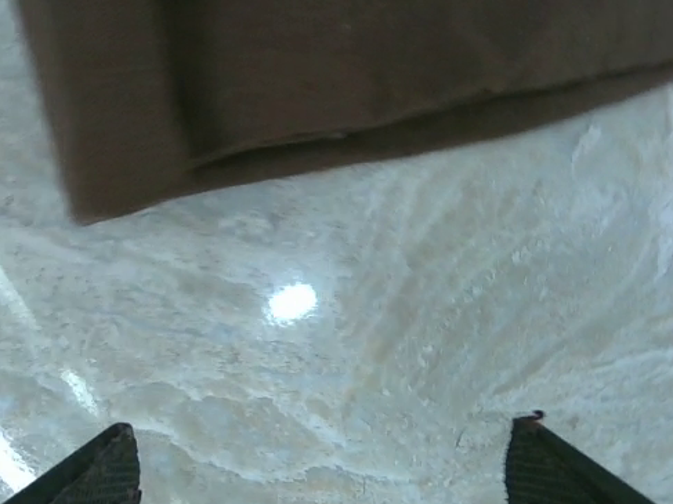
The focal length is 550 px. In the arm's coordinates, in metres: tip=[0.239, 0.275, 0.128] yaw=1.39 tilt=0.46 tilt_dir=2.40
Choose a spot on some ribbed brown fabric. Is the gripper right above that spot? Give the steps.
Ribbed brown fabric: pixel (213, 54)
Going straight down, the gripper lands at: (240, 322)
Error right in the picture ≈ -0.010 m
Error up in the picture ≈ 0.097 m
Picture right, in the arm's axes = (cos(yaw), sin(yaw)) = (cos(1.39), sin(1.39)) = (0.180, 0.984)
Picture up, in the arm's axes = (-sin(yaw), cos(yaw)) = (-0.984, 0.180)
Move = error right × picture right + error up × picture up = -0.010 × (0.180, 0.984) + 0.097 × (-0.984, 0.180) = (-0.097, 0.008) m
Target = tip + move = (0.239, 0.275) + (-0.097, 0.008) = (0.142, 0.283) m
Distance to move = √((-0.097)² + 0.008²) = 0.097 m
Lined up (within 0.02 m)? 0.097 ≥ 0.02, so no
